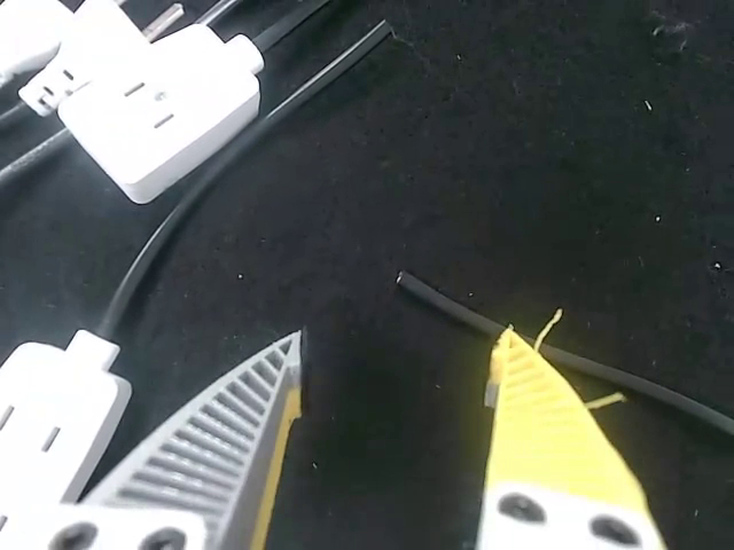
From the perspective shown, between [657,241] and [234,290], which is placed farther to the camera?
[657,241]

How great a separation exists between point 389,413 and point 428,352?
2.2 centimetres

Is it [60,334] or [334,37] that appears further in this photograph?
[334,37]

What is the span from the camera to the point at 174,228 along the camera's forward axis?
15.6 centimetres

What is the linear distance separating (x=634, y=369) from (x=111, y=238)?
17.0 centimetres

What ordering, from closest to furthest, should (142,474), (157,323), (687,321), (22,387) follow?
(142,474), (22,387), (157,323), (687,321)

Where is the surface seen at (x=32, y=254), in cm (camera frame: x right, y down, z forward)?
(-9.2, -0.4, 15.1)

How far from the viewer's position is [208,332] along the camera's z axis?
15.4 centimetres

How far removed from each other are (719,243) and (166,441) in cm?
19.3

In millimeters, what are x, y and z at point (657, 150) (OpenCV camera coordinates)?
(110, -43, 190)

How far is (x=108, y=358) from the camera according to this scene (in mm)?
141

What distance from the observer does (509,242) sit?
174 millimetres

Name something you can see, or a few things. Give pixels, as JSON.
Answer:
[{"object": "black cable", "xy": [551, 355]}]

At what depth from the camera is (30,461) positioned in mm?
129

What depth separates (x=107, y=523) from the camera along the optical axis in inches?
2.73

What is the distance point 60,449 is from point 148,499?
6.9 centimetres

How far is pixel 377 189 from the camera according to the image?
171 millimetres

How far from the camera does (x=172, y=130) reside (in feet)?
0.466
